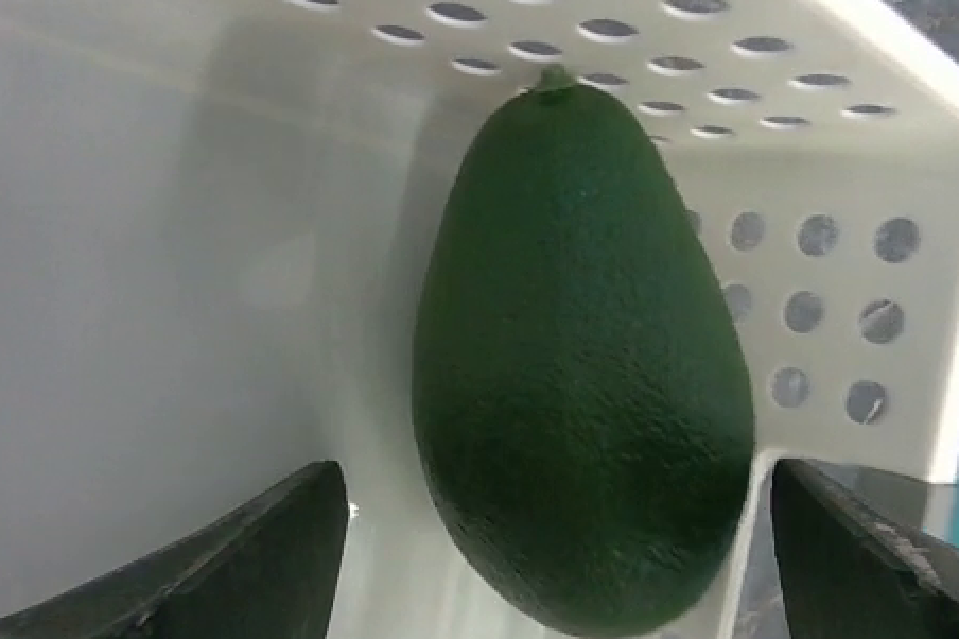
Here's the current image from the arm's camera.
| breadth of the green fruit | 5.4 centimeters |
| longest extent of the green fruit | 8.8 centimeters |
| the white basket depth | 12.3 centimeters |
| 3D distance between the green fruit at x=584, y=427 and the white basket at x=164, y=173 | 7.3 centimeters |
